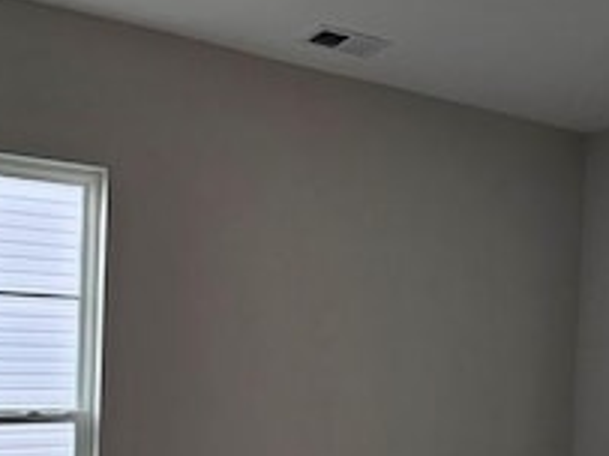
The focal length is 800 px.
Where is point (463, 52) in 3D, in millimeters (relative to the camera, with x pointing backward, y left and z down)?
(-3078, -616, -646)

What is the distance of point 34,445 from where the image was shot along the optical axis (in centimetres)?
281

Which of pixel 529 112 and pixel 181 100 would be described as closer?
pixel 181 100

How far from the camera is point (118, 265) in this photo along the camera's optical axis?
2905 millimetres

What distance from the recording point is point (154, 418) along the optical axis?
2.90m

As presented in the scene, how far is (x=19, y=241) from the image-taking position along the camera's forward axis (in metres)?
2.87

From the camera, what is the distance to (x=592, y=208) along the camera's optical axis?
3951 mm

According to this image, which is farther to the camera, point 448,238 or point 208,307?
point 448,238

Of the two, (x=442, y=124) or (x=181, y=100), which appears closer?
(x=181, y=100)

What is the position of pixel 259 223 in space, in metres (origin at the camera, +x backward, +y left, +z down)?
(-3.18, 0.16, 0.00)

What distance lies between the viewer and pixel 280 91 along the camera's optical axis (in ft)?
10.8

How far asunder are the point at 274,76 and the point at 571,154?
1.65 m

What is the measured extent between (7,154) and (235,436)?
4.17ft

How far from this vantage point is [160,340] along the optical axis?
295cm

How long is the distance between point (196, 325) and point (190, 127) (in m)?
0.73

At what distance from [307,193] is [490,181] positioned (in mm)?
982

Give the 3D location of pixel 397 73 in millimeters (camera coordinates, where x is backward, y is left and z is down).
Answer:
(-3357, -399, -614)

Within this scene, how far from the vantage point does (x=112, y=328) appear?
2.88 meters

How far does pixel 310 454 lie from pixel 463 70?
1.67 metres

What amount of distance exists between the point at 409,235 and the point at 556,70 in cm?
91

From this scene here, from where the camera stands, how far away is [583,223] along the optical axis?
3984mm
